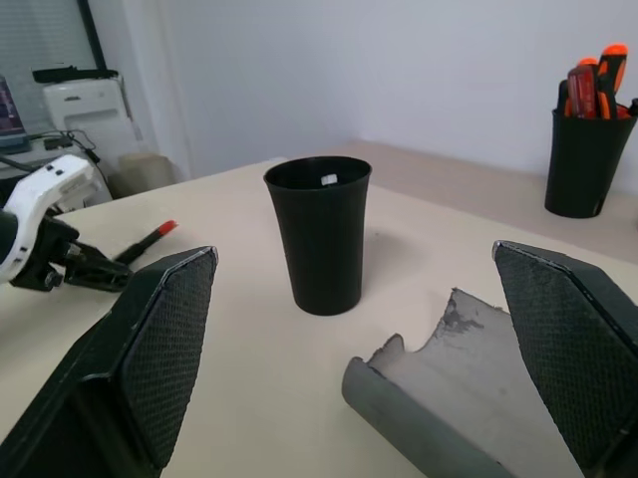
<question>Along the viewing direction, how far away is the cup @ (320, 232)?
(A) 14.4 cm
(B) 28.5 cm
(C) 40.0 cm
(D) 20.3 cm</question>
<answer>B</answer>
<question>the camera and the point at (61, 191) less than 15 cm apart?
(A) Yes
(B) No</question>
<answer>B</answer>
<question>Camera distance of the point at (117, 284)?
(A) 235.6 cm
(B) 127.3 cm
(C) 37.2 cm
(D) 68.8 cm</question>
<answer>C</answer>
<question>Please report how much more distance separates the camera from the point at (330, 363) than from the point at (524, 289).
(A) 12.8 cm
(B) 19.1 cm
(C) 8.6 cm</question>
<answer>B</answer>
